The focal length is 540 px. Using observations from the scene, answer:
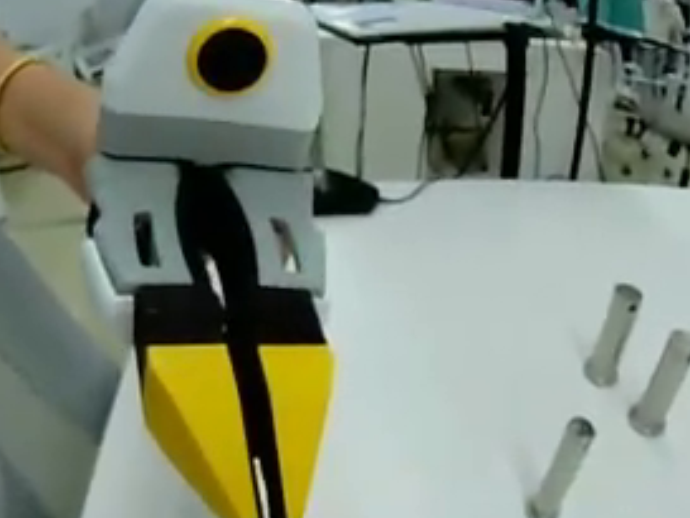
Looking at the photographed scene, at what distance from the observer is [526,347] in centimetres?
34.5

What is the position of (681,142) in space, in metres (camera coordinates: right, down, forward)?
(1.538, -0.569, 2.058)

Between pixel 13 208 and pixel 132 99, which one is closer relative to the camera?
pixel 132 99

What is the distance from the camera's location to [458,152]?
2.644 m

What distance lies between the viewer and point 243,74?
0.525 ft

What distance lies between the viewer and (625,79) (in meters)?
2.757

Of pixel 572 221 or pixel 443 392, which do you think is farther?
pixel 572 221

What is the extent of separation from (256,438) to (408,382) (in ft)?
0.677

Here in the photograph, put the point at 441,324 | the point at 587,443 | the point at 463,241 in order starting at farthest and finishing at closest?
the point at 463,241
the point at 441,324
the point at 587,443

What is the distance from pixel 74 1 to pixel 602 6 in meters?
3.400

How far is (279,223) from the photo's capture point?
178 mm

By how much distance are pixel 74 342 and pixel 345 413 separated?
0.567 feet

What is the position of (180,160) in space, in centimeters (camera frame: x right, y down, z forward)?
(-5.5, -3.5, 17.7)

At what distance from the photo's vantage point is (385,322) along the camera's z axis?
0.369m

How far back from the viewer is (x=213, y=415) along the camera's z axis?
11.3cm

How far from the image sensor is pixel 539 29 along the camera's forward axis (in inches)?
22.81

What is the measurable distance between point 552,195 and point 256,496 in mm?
538

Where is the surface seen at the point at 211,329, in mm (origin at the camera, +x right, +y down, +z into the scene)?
(-33, 18, 131)

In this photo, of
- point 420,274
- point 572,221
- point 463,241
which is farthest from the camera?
point 572,221

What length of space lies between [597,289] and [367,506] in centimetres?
27.7

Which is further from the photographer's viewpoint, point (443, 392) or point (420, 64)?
point (420, 64)

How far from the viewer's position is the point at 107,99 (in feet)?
0.516

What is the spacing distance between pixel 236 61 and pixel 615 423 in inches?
11.09
